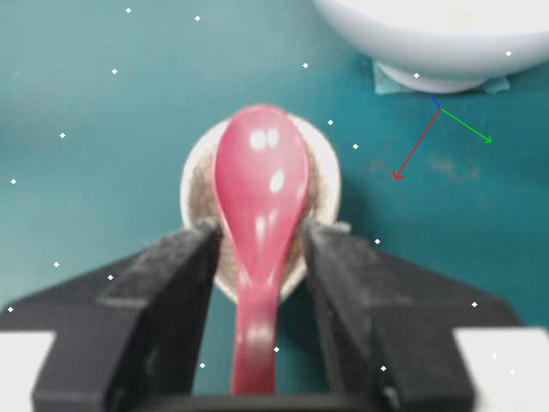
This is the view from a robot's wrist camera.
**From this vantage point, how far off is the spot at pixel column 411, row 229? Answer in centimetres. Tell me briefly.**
Close to 23 centimeters.

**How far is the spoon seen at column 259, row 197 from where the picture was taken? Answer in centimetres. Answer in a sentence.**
The camera is 21 centimeters from the spoon seen at column 259, row 197.

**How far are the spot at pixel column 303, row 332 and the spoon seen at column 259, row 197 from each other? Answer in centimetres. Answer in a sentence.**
The distance is about 5 centimeters.

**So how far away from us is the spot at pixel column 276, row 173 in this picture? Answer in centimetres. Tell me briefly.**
About 22 centimeters.

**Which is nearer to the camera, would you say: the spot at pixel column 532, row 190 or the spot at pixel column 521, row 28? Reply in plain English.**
The spot at pixel column 521, row 28, by the look of it.

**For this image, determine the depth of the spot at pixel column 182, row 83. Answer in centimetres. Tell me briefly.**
About 29 centimeters from the camera.

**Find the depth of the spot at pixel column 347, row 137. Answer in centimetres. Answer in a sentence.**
It's roughly 26 centimeters from the lens.

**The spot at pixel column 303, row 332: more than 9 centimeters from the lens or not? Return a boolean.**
True

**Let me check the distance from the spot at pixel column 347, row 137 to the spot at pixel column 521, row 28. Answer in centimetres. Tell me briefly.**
Looks like 9 centimeters.

